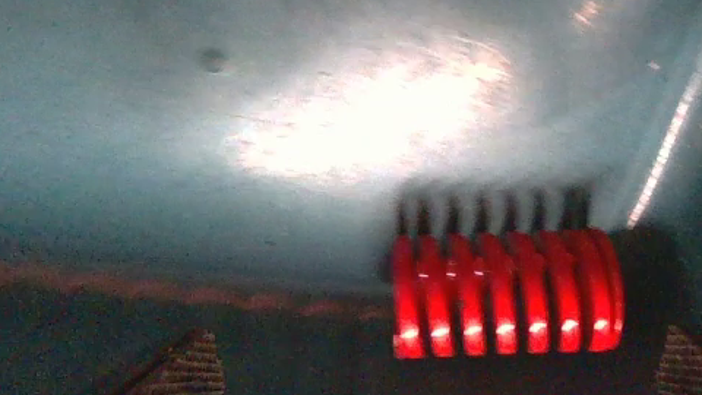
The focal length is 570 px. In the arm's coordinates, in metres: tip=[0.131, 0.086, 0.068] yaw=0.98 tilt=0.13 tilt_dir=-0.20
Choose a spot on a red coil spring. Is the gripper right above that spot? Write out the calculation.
Red coil spring: pixel (506, 293)
Spot straight below the gripper: (432, 176)
Error right in the picture ≈ 0.016 m
Error up in the picture ≈ -0.015 m
Picture right, in the arm's axes = (cos(yaw), sin(yaw)) = (cos(0.98), sin(0.98)) = (0.557, 0.830)
Picture up, in the arm's axes = (-sin(yaw), cos(yaw)) = (-0.830, 0.557)
Move = error right · picture right + error up · picture up = 0.016 · (0.557, 0.830) + (-0.015) · (-0.830, 0.557) = (0.021, 0.005) m
Goal = tip + move = (0.131, 0.086) + (0.021, 0.005) = (0.152, 0.091) m
Distance to move = √(0.021² + 0.005²) = 0.022 m
Lined up (within 0.02 m)? 0.022 ≥ 0.02, so no
